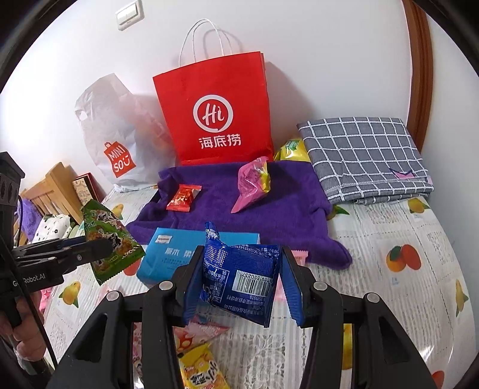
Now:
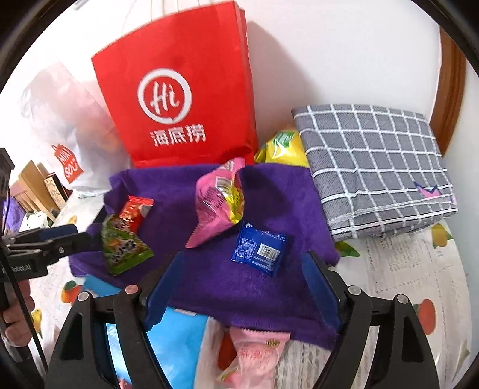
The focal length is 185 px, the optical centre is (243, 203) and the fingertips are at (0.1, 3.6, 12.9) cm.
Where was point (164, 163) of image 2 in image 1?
[207, 161]
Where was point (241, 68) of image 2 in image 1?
[265, 97]
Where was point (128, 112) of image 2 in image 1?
[182, 123]
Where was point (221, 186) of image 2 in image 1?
[258, 169]
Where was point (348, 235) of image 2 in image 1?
[338, 199]
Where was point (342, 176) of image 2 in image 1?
[332, 164]
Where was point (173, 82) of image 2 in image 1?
[220, 104]
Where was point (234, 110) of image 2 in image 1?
[260, 124]
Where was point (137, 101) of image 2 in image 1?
[192, 115]
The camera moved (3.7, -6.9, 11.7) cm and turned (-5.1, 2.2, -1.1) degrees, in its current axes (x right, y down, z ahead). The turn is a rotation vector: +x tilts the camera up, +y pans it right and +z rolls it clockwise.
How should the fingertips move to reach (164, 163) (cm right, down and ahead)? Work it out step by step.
In image 1: (207, 161)
Lens distortion: too large to triangulate
Depth ≈ 29.4 cm
Right of the camera ≈ -13.7 cm
Down from the camera ≈ -7.0 cm
Offset = (right, down, depth) - fingertips = (-13.7, -7.0, 29.4) - (0.1, 3.6, 12.9) = (-13.8, -10.6, 16.5) cm
Between the fingers? no
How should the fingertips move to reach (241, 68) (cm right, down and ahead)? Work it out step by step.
In image 1: (265, 97)
Lens distortion: too large to triangulate
Depth ≈ 17.7 cm
Right of the camera ≈ -0.2 cm
Down from the camera ≈ -16.2 cm
Offset = (right, down, depth) - fingertips = (-0.2, -16.2, 17.7) - (0.1, 3.6, 12.9) = (-0.3, -19.8, 4.8) cm
Between the fingers? no
